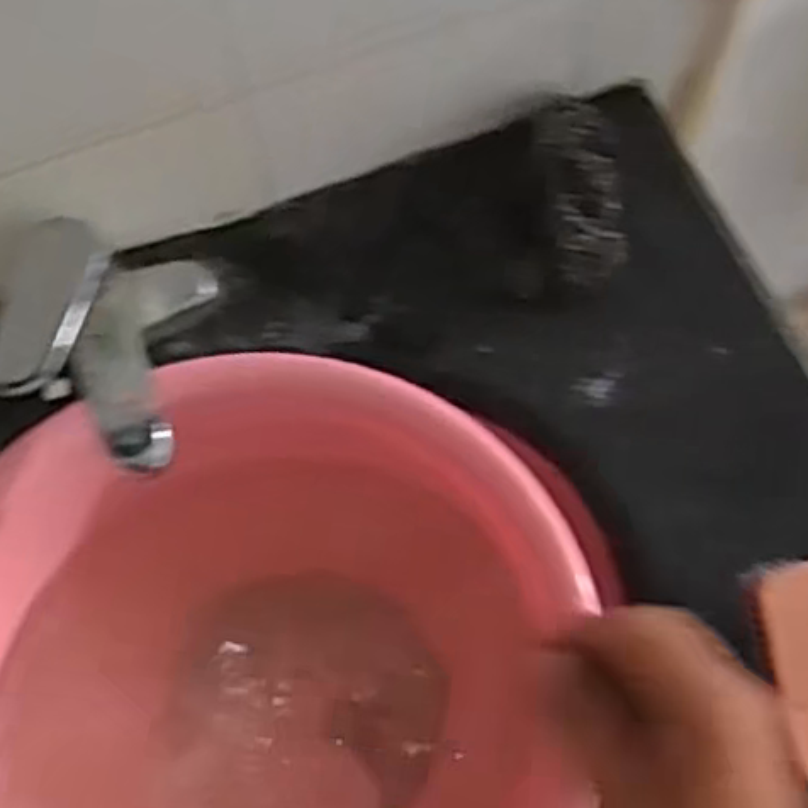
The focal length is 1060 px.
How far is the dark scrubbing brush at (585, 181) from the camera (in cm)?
62.1
